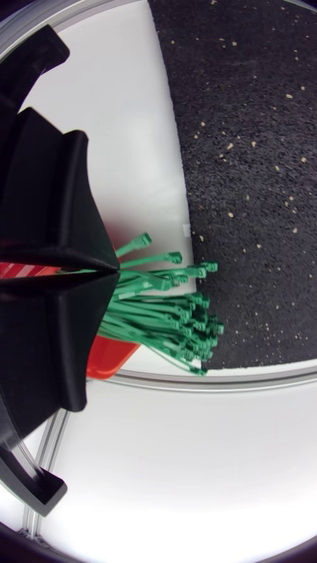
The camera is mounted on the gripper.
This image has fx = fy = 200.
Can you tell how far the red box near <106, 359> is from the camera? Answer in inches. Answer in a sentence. Relative to the camera, the red box near <106, 359> sits at a depth of 8.4 inches.
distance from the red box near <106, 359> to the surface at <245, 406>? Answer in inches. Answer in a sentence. A straight line from the red box near <106, 359> to the surface at <245, 406> would be 15.9 inches long.
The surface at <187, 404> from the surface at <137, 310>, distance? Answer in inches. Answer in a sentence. The actual distance between the surface at <187, 404> and the surface at <137, 310> is close to 16.2 inches.
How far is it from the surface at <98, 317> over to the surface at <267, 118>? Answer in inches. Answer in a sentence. The actual distance between the surface at <98, 317> and the surface at <267, 118> is close to 7.2 inches.
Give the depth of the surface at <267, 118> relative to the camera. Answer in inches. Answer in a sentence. The camera is separated from the surface at <267, 118> by 4.4 inches.
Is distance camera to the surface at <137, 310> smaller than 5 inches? Nope.
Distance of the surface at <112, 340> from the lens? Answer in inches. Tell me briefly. The surface at <112, 340> sits 9.1 inches from the camera.
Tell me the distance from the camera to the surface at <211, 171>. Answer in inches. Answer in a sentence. Relative to the camera, the surface at <211, 171> sits at a depth of 6.0 inches.
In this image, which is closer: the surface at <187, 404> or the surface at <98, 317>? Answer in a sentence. Weighing the surface at <187, 404> against the surface at <98, 317> for camera distance, the nearer is the surface at <98, 317>.
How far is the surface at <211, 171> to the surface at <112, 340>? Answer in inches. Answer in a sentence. A string stretched from the surface at <211, 171> to the surface at <112, 340> would measure 8.5 inches.
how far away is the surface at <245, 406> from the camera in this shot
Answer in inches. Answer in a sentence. The camera sees the surface at <245, 406> at a depth of 15.7 inches.
